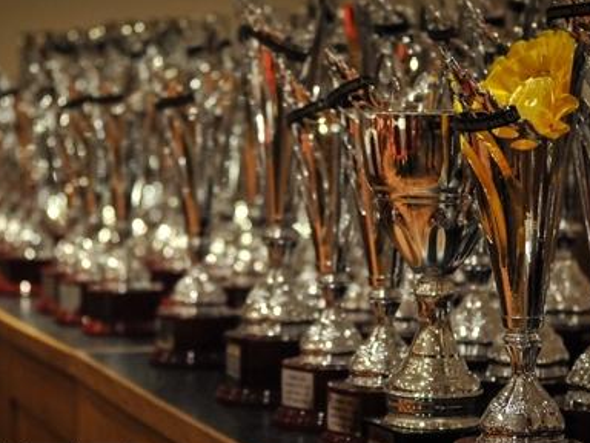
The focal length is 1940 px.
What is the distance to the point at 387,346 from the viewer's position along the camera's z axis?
2.20 meters

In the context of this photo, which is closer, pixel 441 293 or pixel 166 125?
pixel 441 293

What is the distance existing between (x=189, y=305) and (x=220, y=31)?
2.58 ft

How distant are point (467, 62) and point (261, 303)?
1.84ft

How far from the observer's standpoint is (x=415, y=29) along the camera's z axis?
2.55 meters

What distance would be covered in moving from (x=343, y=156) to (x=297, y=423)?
331mm

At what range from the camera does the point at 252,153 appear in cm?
298

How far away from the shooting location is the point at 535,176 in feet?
5.90

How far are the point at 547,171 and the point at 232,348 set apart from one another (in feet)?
3.19

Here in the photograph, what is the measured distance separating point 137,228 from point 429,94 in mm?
1840

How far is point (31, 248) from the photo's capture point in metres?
4.70

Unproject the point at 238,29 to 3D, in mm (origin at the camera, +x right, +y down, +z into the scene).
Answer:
(-81, -275, 2788)

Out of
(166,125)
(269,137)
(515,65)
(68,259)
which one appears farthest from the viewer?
(68,259)

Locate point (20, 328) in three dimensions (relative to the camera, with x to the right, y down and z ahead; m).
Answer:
(-0.52, 0.20, 3.68)

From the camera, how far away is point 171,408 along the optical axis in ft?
8.32

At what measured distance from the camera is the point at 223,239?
3.56 m

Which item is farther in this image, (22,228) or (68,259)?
(22,228)

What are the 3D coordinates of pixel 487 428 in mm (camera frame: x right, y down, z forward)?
(183, 196, 1839)

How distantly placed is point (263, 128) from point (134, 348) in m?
0.72

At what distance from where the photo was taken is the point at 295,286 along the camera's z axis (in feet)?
8.99

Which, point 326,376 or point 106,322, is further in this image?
point 106,322

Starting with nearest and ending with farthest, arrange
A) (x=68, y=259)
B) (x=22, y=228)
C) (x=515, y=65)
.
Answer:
(x=515, y=65) → (x=68, y=259) → (x=22, y=228)

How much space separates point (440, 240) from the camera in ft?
6.33
